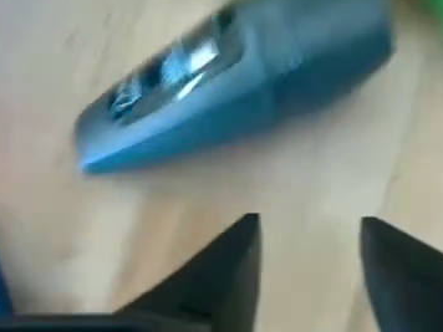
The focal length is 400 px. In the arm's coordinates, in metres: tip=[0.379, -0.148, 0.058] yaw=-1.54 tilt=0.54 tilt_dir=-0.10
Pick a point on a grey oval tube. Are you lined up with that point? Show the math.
Grey oval tube: at (234, 76)
Spot straight below the gripper: (293, 234)
Gap right in the picture ≈ -0.022 m
Gap up in the picture ≈ 0.045 m
Picture right, in the arm's axes = (cos(yaw), sin(yaw)) = (cos(-1.54), sin(-1.54)) = (0.031, -1.000)
Picture up, in the arm's axes = (-sin(yaw), cos(yaw)) = (1.000, 0.031)
Move = gap right · picture right + gap up · picture up = -0.022 · (0.031, -1.000) + 0.045 · (1.000, 0.031) = (0.044, 0.023) m
Target = tip + move = (0.379, -0.148) + (0.044, 0.023) = (0.423, -0.125) m
Length of the move = √(0.044² + 0.023²) = 0.050 m
Lined up (within 0.02 m)? 0.050 ≥ 0.02, so no
